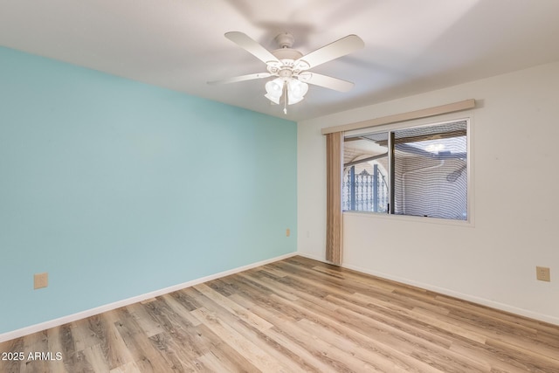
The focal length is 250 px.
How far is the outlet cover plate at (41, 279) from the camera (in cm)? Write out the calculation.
Endpoints: (40, 272), (40, 288)
Physical size ~ 13.3 cm
Apparent size = 288 - 272 = 16 px
Distance from the camera = focal length * physical size / apparent size = 250 * 13.3 / 16 = 207.8 cm
